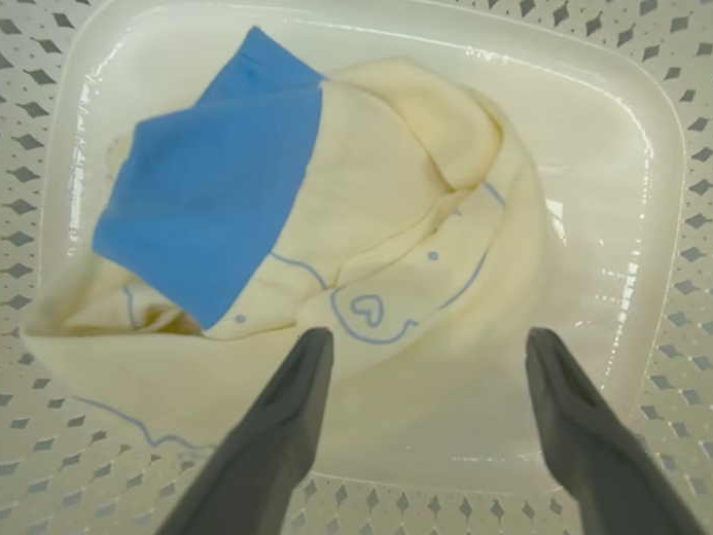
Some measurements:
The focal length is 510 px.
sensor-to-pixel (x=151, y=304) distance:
0.162 m.
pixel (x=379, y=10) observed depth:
0.197 m.
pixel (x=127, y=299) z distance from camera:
0.163 m.
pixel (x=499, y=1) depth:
0.178 m.
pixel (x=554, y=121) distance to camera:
0.195 m.
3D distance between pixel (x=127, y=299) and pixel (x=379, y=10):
0.139 m.
